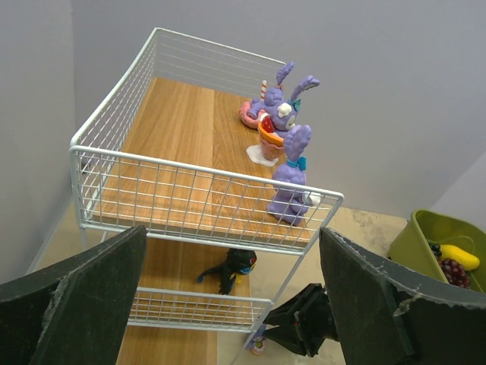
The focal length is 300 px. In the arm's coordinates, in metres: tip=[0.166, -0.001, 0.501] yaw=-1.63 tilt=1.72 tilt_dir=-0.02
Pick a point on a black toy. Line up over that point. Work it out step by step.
Black toy: at (240, 261)
Where the gripper would land: (200, 311)
Offset right in the picture ≈ 0.059 m
Offset up in the picture ≈ 0.132 m
Picture right, in the arm's axes = (cos(yaw), sin(yaw)) = (cos(-1.63), sin(-1.63)) = (-0.059, -0.998)
Picture up, in the arm's axes = (-sin(yaw), cos(yaw)) = (0.998, -0.059)
Move = offset right × picture right + offset up × picture up = 0.059 × (-0.059, -0.998) + 0.132 × (0.998, -0.059) = (0.128, -0.067) m
Goal = tip + move = (0.166, -0.001) + (0.128, -0.067) = (0.294, -0.068) m
Distance to move = √(0.128² + (-0.067)²) = 0.144 m
Lined up already (within 0.02 m)? 0.144 ≥ 0.02, so no
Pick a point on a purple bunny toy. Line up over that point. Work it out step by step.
Purple bunny toy: at (298, 137)
Where the gripper would land: (200, 311)
Offset right in the picture ≈ 0.053 m
Offset up in the picture ≈ 0.117 m
Picture right, in the arm's axes = (cos(yaw), sin(yaw)) = (cos(-1.63), sin(-1.63)) = (-0.059, -0.998)
Picture up, in the arm's axes = (-sin(yaw), cos(yaw)) = (0.998, -0.059)
Move = offset right × picture right + offset up × picture up = 0.053 × (-0.059, -0.998) + 0.117 × (0.998, -0.059) = (0.114, -0.060) m
Goal = tip + move = (0.166, -0.001) + (0.114, -0.060) = (0.280, -0.061) m
Distance to move = √(0.114² + (-0.060)²) = 0.129 m
Lined up already (within 0.02 m)? 0.129 ≥ 0.02, so no
